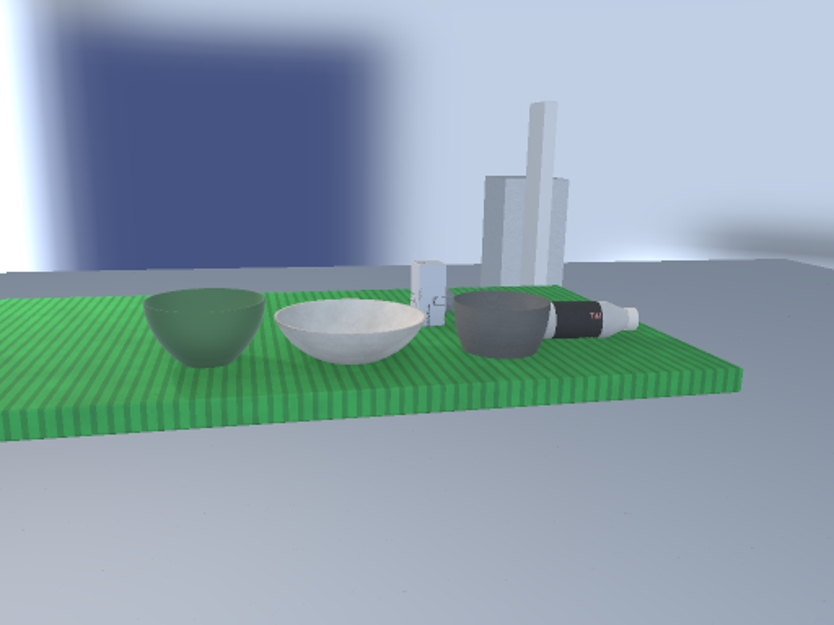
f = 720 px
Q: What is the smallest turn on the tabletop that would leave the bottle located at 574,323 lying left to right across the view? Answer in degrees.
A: approx. 8 deg
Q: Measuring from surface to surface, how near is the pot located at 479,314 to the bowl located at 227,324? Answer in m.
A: approx. 0.22 m
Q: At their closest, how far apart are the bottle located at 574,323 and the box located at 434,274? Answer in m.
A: approx. 0.12 m
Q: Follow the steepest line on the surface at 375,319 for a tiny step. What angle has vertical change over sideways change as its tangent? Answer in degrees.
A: approx. 51 deg
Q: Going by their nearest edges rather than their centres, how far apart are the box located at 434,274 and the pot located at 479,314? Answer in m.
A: approx. 0.07 m
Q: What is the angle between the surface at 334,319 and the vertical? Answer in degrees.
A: approx. 40 deg
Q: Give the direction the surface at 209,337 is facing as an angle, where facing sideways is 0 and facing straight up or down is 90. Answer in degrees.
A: approx. 22 deg
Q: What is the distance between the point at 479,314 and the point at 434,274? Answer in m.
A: approx. 0.16 m
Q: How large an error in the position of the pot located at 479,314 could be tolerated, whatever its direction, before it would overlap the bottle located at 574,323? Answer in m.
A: approx. 0.01 m
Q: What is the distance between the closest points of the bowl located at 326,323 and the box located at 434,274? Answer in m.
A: approx. 0.07 m
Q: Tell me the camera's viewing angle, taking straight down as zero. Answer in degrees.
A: approx. 77 deg
